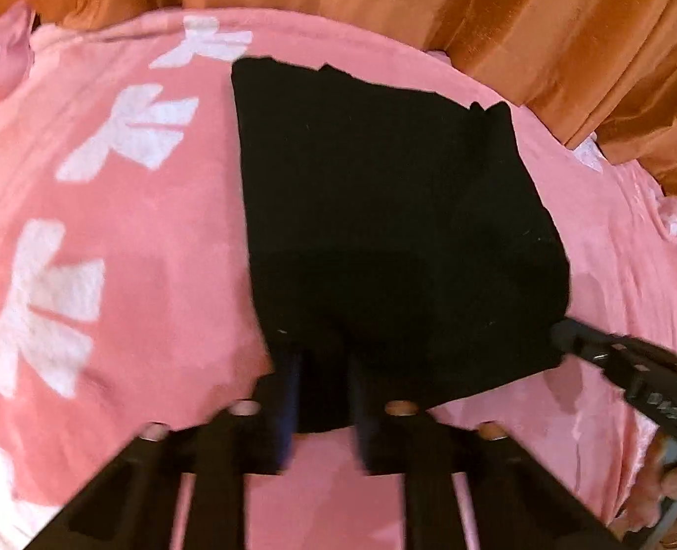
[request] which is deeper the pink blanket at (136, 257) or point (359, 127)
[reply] point (359, 127)
